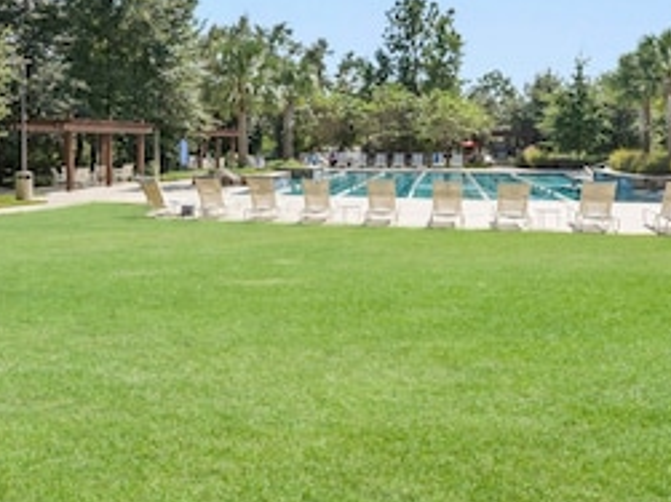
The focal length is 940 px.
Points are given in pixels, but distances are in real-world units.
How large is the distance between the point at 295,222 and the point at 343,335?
10809 millimetres

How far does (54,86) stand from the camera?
1392 inches

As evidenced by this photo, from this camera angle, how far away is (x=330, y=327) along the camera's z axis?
8.13 m

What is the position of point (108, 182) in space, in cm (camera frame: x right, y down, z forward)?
(-829, -247, 3363)

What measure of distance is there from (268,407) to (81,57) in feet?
118

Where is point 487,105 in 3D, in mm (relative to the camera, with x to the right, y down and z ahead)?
(11850, -11632, 75891)

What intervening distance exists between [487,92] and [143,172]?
1759 inches

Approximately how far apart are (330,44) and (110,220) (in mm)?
56541

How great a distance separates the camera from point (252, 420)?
5406mm

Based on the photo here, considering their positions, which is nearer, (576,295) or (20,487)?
(20,487)

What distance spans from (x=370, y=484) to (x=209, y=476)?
0.74 metres

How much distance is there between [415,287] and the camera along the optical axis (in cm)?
1035

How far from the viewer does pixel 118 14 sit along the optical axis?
38570mm

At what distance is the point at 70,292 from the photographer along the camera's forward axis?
975 cm

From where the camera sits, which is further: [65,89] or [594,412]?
[65,89]

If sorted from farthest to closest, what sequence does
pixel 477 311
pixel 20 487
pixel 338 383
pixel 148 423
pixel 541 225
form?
pixel 541 225 > pixel 477 311 > pixel 338 383 > pixel 148 423 > pixel 20 487

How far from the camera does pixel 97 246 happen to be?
1406 cm

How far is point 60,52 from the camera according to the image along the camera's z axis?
124 feet

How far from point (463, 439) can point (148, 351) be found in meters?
2.79

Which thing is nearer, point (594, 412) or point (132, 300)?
point (594, 412)

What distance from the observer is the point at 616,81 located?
43955 millimetres

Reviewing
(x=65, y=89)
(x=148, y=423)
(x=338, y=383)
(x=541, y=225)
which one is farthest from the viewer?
(x=65, y=89)

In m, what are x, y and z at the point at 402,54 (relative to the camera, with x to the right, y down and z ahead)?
(5.04, -15.18, 72.71)
